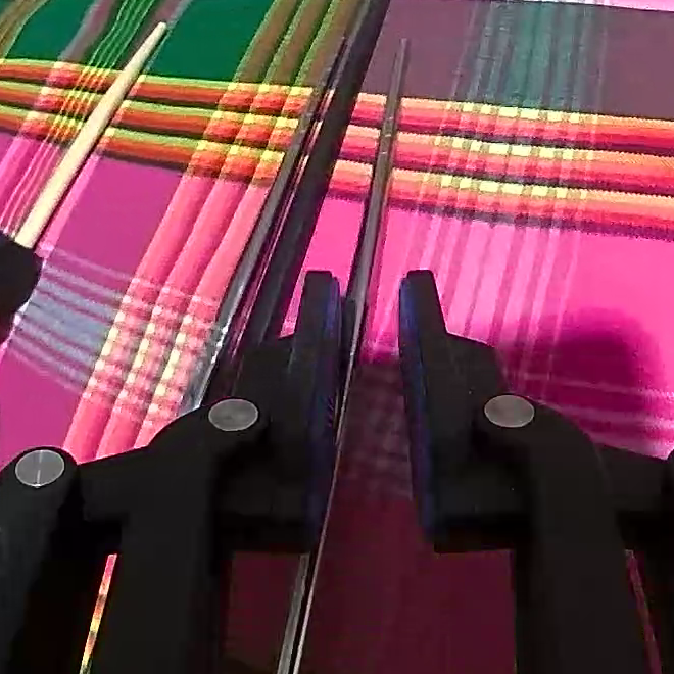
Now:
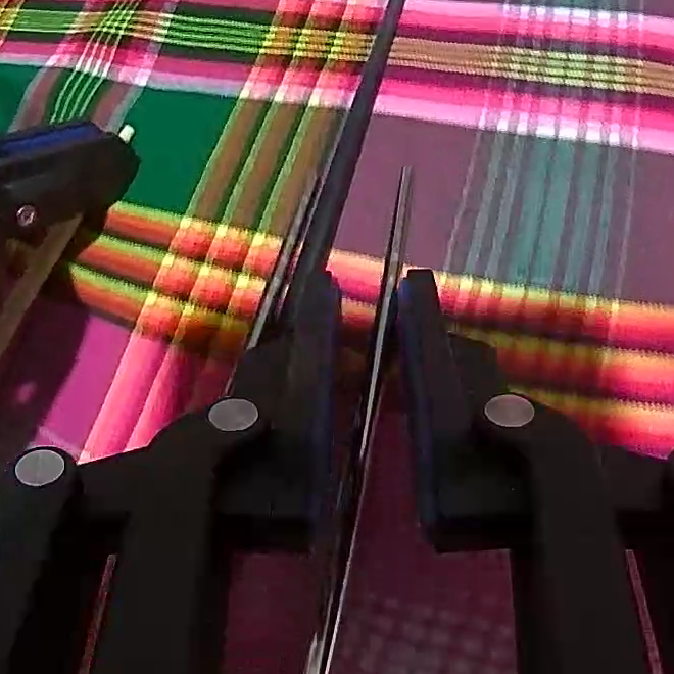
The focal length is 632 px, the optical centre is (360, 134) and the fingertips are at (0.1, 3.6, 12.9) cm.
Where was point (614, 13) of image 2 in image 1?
out of view
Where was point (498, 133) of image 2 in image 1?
[493, 1]
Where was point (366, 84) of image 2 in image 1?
out of view
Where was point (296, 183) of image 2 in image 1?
[327, 46]
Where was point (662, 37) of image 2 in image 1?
out of view
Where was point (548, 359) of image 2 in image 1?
[540, 161]
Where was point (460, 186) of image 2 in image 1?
[461, 40]
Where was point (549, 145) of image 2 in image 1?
[535, 7]
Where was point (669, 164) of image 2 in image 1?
[638, 17]
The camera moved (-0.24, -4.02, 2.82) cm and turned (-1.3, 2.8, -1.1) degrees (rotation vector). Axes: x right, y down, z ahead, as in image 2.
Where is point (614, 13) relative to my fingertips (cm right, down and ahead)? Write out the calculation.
Match in image 1: out of view, so can't triangulate
Depth by eye: about 15.3 cm
Right of the camera: about 6.6 cm
Down from the camera: about -3.2 cm
From the fingertips = (right, down, depth) - fingertips = (6.6, -3.2, 15.3) - (0.1, 3.6, 12.9) = (6.5, -6.8, 2.4) cm
Between the fingers? no
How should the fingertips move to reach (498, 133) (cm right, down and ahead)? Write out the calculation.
Match in image 1: (493, 1)
Lens distortion: small
Corrected for the turn = (493, 1) rotated by (1.3, -2.8, 1.1) degrees = (464, -10)
Disparity in y = -10 - 133 = -143 px
Pixels from centre = -10 - 134 = -144 px
Depth = (focal length * move down - pixels from centre * move ahead) / disparity = (632 * (-4.02) - (-144) * 2.82) / (-143) = (-2540.64 - (-406.08)) / (-143) = -2134.56 / (-143) = 14.9 cm
Right of the camera = (x - centre x) * depth / focal length = (498 - 360) * 14.9 / 632 = 3.3 cm
Down from the camera = (y - centre y) * depth / focal length = (133 - 134) * 14.9 / 632 = 0.0 cm
From the fingertips = (right, down, depth) - fingertips = (3.3, 0.0, 14.9) - (0.1, 3.6, 12.9) = (3.2, -3.6, 2.0) cm
Between the fingers? no
